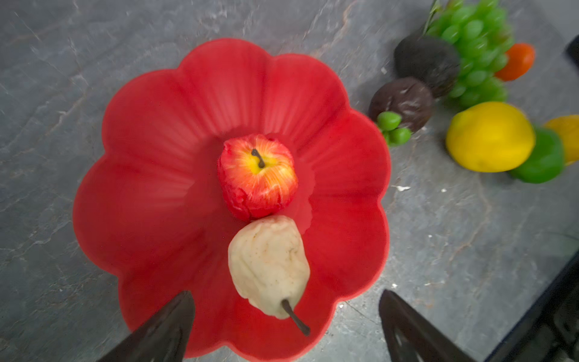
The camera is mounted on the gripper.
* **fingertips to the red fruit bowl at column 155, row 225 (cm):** 14.3
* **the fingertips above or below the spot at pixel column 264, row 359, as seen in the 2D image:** above
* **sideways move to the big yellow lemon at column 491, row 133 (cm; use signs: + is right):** +22.0
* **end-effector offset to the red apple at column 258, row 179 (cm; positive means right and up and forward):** -2.0, +2.3, +7.6
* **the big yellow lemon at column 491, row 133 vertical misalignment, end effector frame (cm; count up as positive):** +3.6
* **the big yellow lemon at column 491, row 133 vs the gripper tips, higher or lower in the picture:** higher
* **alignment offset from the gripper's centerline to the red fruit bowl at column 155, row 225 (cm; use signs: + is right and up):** -11.4, -2.2
